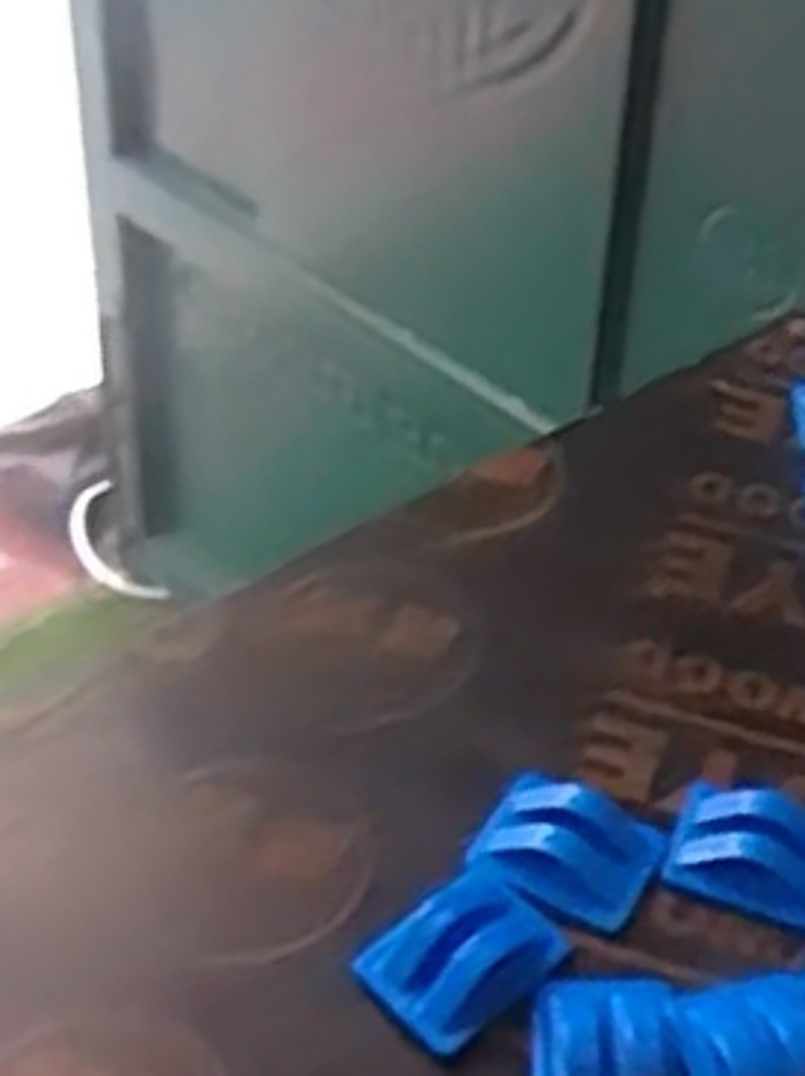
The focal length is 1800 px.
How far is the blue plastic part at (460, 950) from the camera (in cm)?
43.9
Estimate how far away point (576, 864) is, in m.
0.462
